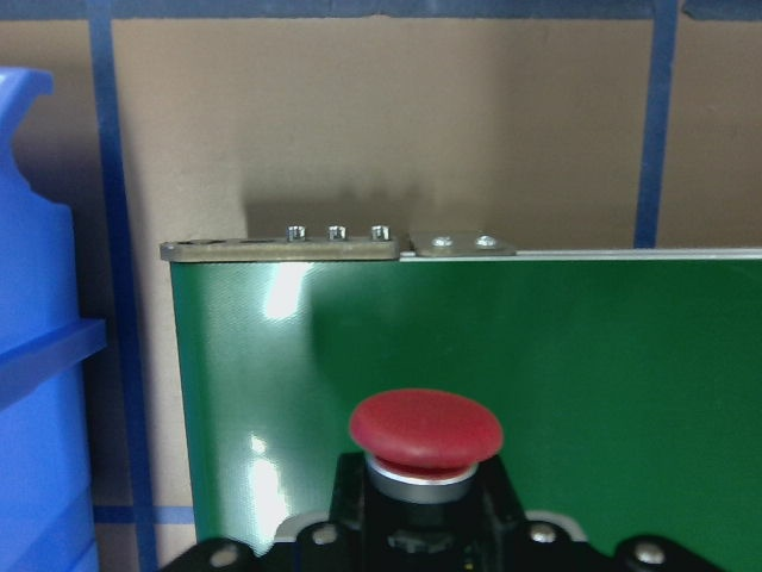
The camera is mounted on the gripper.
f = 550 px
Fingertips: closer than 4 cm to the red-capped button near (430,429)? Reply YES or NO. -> YES
